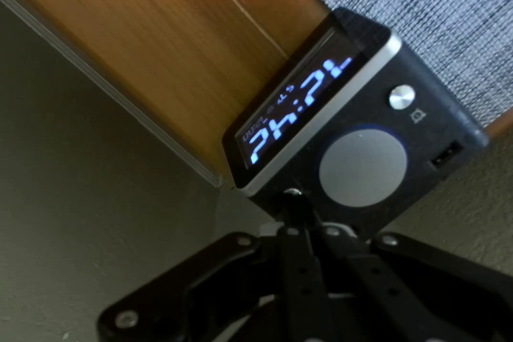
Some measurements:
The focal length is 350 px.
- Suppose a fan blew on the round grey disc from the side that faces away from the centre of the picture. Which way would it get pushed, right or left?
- left
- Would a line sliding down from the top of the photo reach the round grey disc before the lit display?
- no
